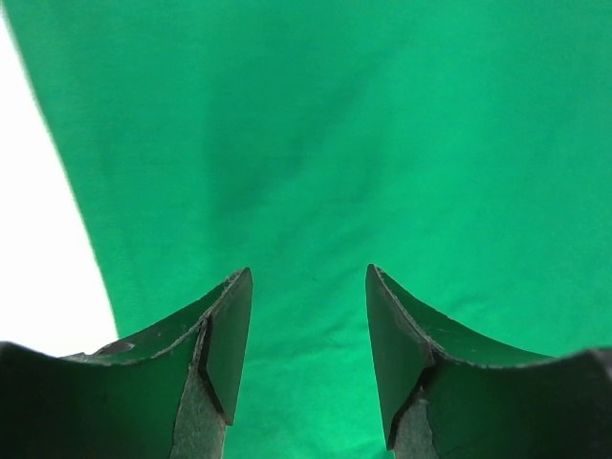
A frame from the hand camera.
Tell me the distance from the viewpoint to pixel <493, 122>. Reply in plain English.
Looks like 25.2 centimeters.
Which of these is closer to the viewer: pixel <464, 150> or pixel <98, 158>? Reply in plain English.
Pixel <98, 158> is nearer.
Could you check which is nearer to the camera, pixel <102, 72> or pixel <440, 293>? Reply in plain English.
Closer: pixel <102, 72>
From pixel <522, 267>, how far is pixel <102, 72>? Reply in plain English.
It comes to 31.3 centimeters.
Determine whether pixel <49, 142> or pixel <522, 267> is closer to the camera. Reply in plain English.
Should be pixel <49, 142>.
